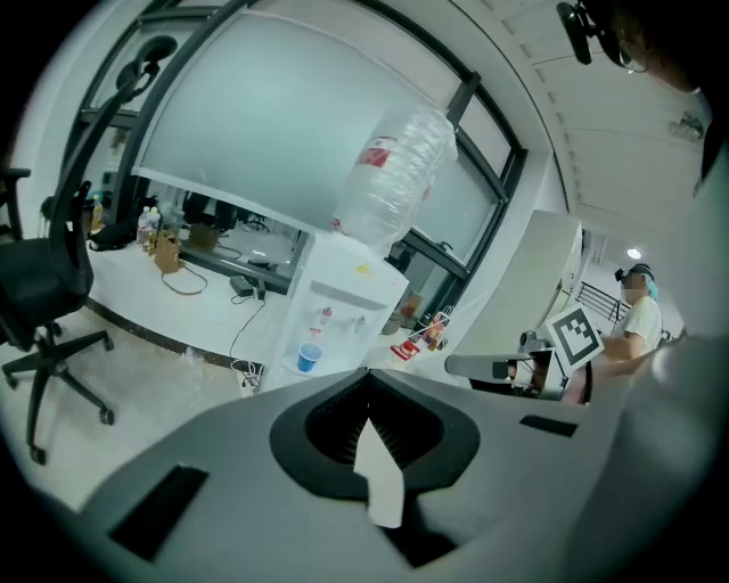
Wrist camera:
The camera sees the spot at (409, 336) at a depth of 1286 mm.
Between the spot at (250, 190) and the spot at (488, 271), the one that lies farther from the camera is the spot at (488, 271).
The spot at (464, 219) lies at roughly 1277 mm from the camera.
